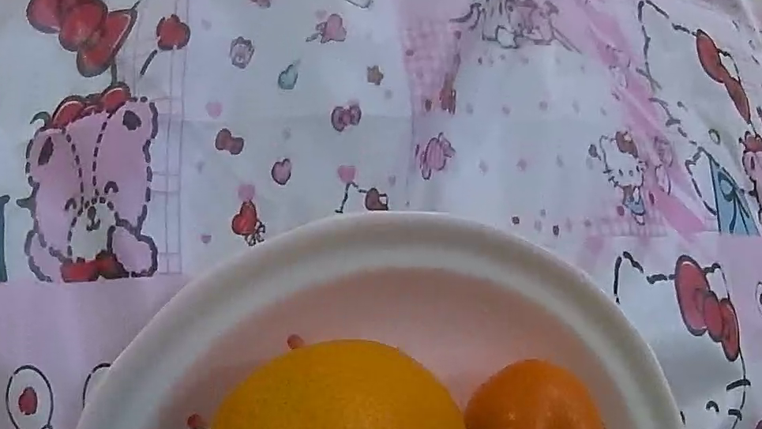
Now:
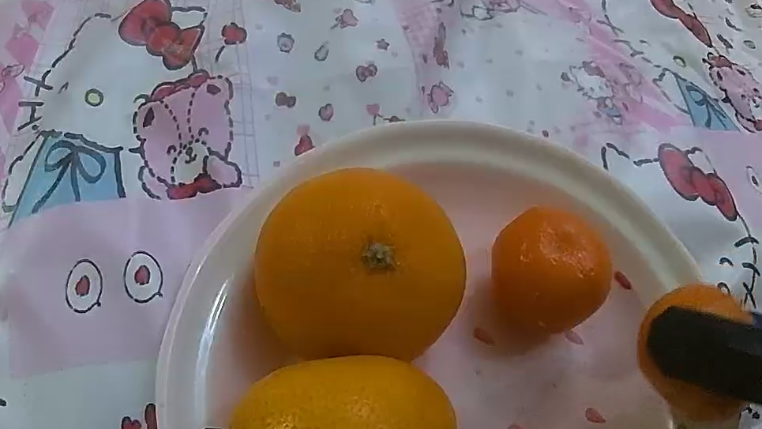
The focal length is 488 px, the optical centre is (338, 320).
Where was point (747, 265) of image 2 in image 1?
[732, 412]
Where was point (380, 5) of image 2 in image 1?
[379, 12]
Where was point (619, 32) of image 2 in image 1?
[657, 88]
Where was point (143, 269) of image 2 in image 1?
[29, 393]
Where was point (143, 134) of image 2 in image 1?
[37, 176]
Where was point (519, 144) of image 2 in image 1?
[526, 260]
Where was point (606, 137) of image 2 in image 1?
[623, 241]
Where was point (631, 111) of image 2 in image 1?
[656, 206]
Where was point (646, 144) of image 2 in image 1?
[664, 253]
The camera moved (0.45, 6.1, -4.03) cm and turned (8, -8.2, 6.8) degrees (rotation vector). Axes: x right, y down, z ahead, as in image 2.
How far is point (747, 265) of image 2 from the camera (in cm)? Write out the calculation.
Match in image 1: (732, 412)
Lens distortion: too large to triangulate
Estimated depth: about 16.5 cm
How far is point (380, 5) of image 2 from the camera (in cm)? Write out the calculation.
Match in image 1: (379, 12)
Lens distortion: too large to triangulate
Estimated depth: about 19.3 cm
